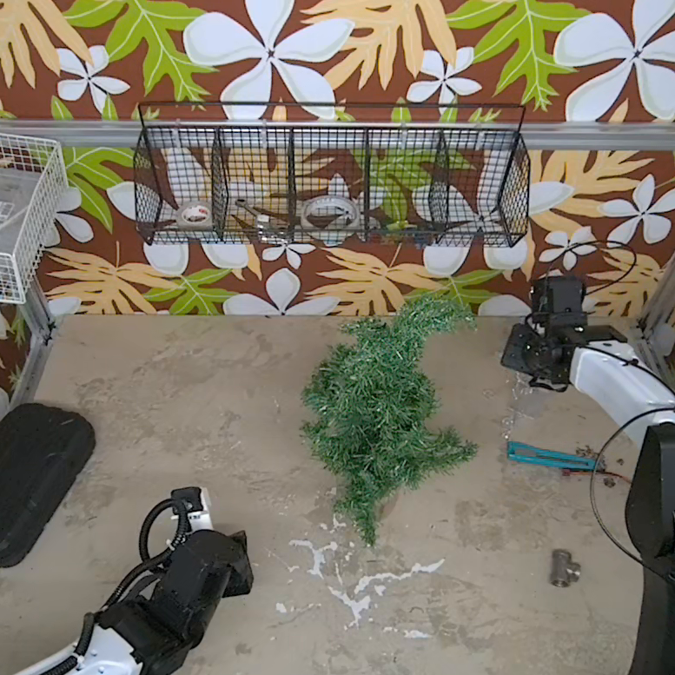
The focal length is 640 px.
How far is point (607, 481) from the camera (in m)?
1.01
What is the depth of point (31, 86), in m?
0.92
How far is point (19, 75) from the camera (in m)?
0.90
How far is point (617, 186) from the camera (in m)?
1.05
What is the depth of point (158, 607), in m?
0.67
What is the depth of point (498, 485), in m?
1.01
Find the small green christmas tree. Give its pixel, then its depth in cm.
(373, 401), 70.1 cm
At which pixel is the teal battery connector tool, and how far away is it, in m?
(532, 457), 1.019 m
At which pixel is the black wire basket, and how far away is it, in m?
(221, 175), 0.984 m
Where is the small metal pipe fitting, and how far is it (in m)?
(564, 570), 0.901 m
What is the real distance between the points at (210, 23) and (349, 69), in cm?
19.7
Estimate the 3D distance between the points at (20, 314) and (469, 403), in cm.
85.2
